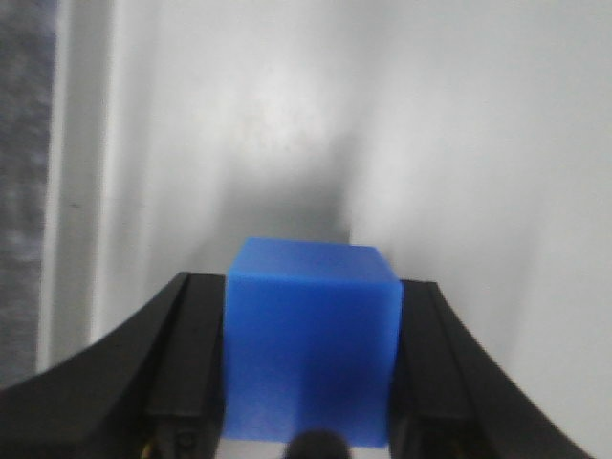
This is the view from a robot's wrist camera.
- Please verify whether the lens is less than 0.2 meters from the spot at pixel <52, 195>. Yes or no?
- Yes.
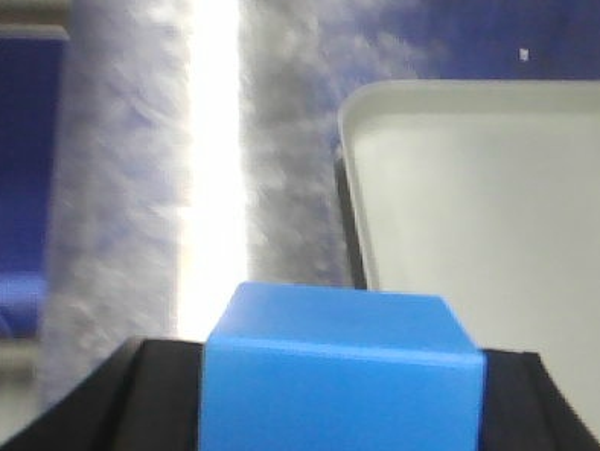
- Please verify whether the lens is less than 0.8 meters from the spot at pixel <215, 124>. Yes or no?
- Yes.
